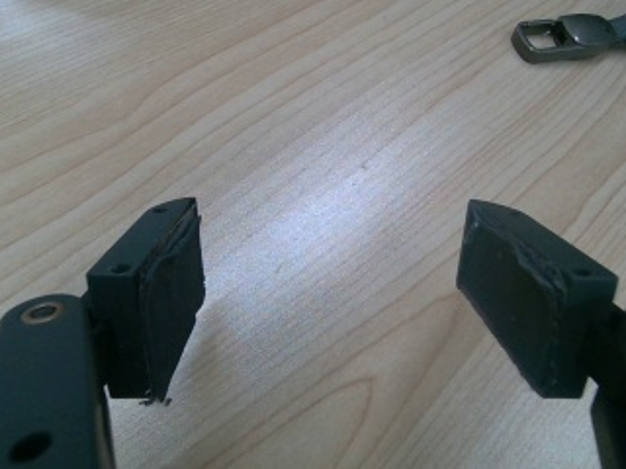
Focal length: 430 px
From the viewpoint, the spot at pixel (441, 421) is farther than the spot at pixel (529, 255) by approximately 3.7 centimetres.
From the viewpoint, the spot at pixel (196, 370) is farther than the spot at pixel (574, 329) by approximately 4.4 centimetres.
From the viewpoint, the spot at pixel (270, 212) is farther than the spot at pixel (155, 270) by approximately 6.4 centimetres.
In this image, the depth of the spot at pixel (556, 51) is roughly 18.4 centimetres.
